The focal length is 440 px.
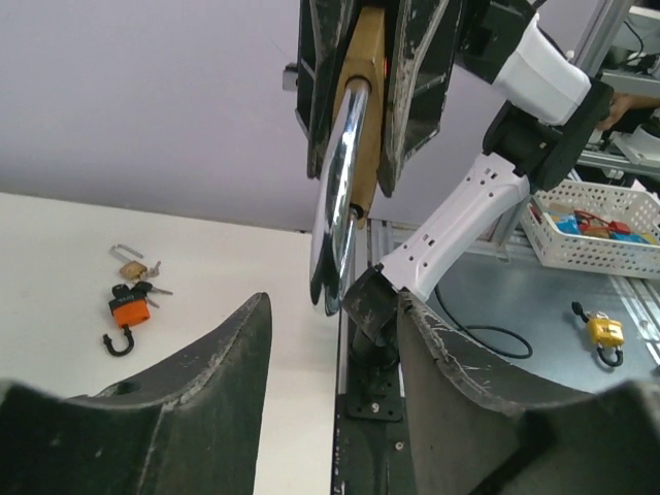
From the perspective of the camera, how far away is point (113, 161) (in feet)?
2.597

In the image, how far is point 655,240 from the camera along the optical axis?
847 millimetres

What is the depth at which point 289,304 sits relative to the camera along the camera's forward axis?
2.212 feet

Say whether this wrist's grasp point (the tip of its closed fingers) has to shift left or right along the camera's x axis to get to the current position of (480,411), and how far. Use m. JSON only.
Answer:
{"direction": "right", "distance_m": 0.017}

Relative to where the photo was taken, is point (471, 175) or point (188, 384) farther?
point (471, 175)

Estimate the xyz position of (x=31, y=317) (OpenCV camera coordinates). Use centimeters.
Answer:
(-40.4, 9.4, 60.3)

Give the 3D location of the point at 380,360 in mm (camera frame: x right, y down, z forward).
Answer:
(65, 146, 571)

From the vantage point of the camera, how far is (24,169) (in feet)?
2.663

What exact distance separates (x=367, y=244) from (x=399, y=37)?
66.0 centimetres

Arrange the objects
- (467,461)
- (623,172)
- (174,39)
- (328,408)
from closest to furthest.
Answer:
(467,461) → (328,408) → (174,39) → (623,172)

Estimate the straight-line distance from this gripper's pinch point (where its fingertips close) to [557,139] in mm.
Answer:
419

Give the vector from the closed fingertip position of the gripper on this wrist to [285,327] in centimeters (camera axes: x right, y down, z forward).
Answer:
(-6.6, 9.6, 49.1)

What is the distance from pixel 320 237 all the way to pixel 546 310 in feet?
2.389

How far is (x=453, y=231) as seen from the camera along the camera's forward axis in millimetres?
504

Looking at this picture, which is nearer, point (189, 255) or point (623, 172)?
point (189, 255)

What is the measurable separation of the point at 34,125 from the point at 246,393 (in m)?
0.849

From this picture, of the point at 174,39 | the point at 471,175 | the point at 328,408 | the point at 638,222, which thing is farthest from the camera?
the point at 638,222

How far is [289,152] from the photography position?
2.515 ft

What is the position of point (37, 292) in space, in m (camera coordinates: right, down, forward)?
(-0.415, 0.064, 0.633)

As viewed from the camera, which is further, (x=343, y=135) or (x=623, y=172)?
(x=623, y=172)

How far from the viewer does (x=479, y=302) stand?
0.722m

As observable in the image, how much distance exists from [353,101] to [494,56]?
221 millimetres

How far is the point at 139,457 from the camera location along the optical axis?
0.053 m

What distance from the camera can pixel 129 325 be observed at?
1.993 feet

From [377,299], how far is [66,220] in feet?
1.839

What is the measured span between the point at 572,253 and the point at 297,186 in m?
0.503

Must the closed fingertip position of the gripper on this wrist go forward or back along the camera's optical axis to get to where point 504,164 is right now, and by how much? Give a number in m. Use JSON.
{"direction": "forward", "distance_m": 0.345}
